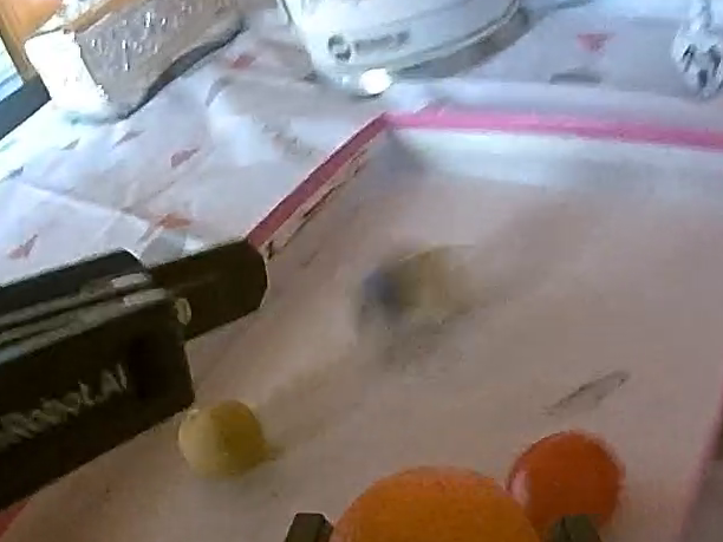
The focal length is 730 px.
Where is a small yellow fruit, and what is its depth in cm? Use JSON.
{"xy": [222, 439], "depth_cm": 21.6}
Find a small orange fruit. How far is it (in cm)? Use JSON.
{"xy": [571, 471], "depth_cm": 17.0}
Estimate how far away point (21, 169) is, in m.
0.545
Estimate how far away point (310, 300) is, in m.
0.285
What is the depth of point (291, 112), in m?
0.422
